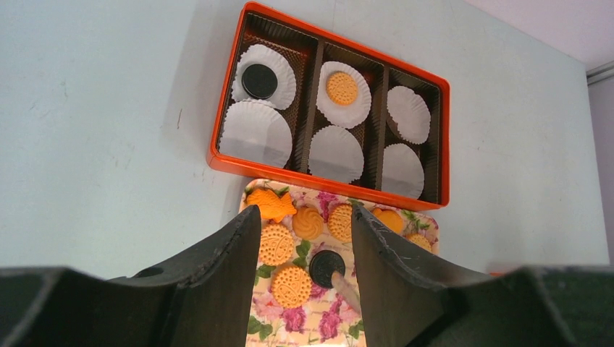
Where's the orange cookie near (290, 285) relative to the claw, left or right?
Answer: That's left.
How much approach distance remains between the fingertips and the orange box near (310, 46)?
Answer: Approx. 32.0 cm.
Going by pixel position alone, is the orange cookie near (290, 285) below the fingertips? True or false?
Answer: True.
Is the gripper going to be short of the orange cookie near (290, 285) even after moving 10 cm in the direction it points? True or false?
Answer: false
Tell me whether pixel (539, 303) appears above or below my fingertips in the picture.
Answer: In the picture, pixel (539, 303) is below the fingertips.
